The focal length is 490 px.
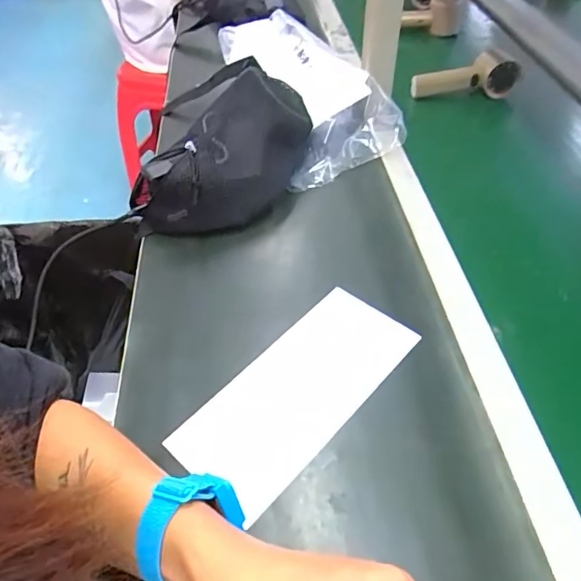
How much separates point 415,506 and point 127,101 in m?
1.459

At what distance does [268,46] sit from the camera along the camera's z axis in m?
0.761

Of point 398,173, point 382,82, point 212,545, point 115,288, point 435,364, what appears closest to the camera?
point 212,545

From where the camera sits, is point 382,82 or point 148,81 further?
point 148,81

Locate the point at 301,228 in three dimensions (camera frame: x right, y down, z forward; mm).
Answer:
(13, -72, 577)

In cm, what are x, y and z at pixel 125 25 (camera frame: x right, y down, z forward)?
(-46.9, -75.4, 140.1)

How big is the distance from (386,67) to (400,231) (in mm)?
247

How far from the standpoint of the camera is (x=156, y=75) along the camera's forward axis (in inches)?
56.16

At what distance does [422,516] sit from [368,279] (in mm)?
232

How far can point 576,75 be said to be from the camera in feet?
2.635

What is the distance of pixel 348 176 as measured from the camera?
63.4 cm

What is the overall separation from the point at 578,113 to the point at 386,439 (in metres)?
0.617

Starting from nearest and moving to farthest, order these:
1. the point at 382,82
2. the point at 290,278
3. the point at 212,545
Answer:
the point at 212,545
the point at 290,278
the point at 382,82

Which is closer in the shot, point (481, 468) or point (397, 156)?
point (481, 468)

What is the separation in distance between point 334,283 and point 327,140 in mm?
247

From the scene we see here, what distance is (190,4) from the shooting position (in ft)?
3.550

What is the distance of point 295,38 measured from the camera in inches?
29.25

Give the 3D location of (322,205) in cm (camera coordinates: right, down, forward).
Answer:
(3.9, -10.4, 60.4)

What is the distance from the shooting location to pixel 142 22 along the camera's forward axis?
1.380 m

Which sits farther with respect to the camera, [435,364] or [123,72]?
[123,72]

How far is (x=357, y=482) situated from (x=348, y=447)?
2.7cm

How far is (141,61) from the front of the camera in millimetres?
1440

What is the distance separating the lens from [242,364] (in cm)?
44.1
